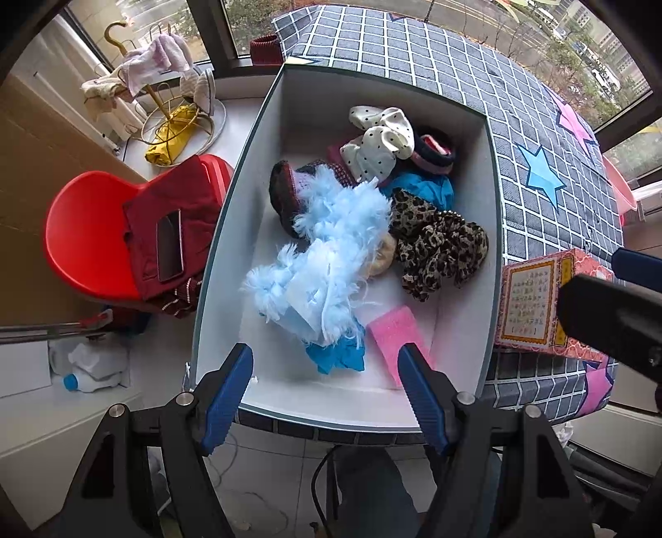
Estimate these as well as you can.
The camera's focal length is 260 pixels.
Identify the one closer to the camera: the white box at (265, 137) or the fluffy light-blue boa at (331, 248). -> The fluffy light-blue boa.
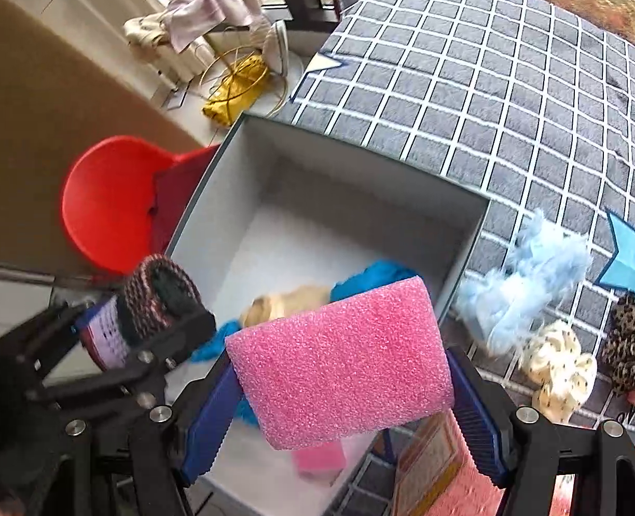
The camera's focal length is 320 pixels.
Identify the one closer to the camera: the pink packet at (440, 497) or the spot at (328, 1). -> The pink packet at (440, 497).
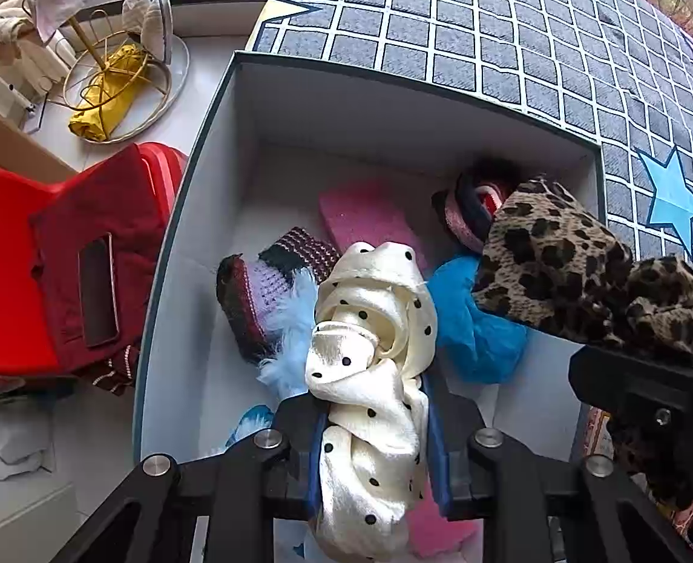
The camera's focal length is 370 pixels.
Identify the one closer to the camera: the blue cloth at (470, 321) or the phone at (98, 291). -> The blue cloth.
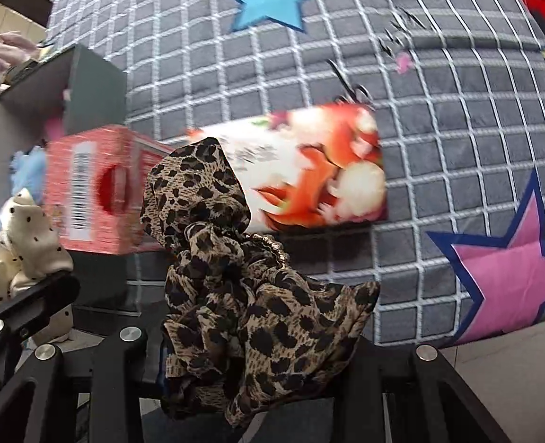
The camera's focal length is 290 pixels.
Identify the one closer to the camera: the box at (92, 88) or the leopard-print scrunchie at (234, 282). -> The leopard-print scrunchie.
